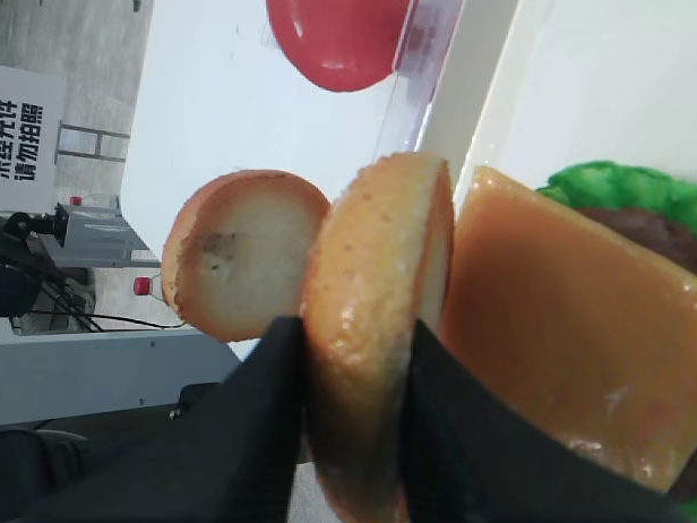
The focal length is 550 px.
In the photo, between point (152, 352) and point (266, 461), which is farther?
point (152, 352)

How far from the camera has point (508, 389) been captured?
15.9 centimetres

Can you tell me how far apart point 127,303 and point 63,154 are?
38.35 inches

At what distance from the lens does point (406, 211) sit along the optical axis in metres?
0.114

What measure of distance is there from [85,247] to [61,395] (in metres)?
0.434

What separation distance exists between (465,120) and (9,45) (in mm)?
8084

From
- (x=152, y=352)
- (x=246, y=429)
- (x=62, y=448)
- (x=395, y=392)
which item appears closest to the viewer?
(x=246, y=429)

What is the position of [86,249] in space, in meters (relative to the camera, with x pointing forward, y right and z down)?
(1.200, -0.565, -0.026)

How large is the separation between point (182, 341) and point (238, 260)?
744mm

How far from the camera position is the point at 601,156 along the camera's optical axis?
210mm

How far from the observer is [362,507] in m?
0.116

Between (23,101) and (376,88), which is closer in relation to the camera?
(376,88)

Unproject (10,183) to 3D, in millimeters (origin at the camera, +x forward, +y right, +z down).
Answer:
(2709, -1648, -380)

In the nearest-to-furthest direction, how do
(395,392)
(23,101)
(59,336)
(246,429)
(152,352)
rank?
(246,429)
(395,392)
(59,336)
(152,352)
(23,101)

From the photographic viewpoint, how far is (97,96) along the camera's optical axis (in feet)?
14.070

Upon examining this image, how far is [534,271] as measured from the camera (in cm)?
15.5

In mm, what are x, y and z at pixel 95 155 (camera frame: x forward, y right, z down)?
(3279, -1500, -629)

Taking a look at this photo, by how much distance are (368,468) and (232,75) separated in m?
0.402

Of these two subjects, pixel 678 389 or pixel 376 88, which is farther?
pixel 376 88

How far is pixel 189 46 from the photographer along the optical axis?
515 mm

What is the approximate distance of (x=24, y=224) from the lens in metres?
1.119

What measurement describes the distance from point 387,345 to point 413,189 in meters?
0.036

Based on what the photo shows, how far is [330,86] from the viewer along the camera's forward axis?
263mm
